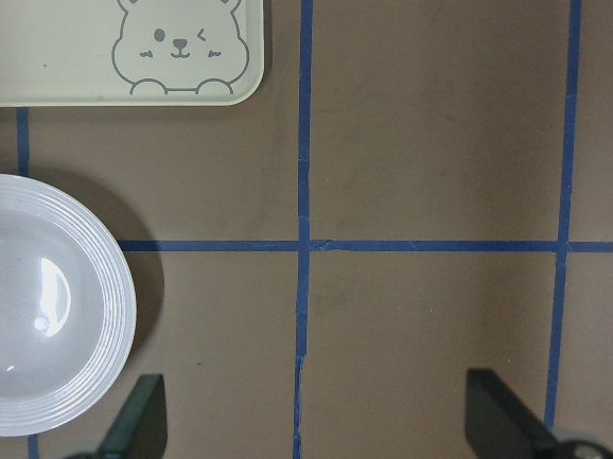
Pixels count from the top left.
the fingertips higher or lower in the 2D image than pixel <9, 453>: higher
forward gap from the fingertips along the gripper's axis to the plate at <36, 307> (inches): 10.5
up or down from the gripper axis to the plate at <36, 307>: down
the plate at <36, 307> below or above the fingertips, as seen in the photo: above
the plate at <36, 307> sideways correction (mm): 223 left
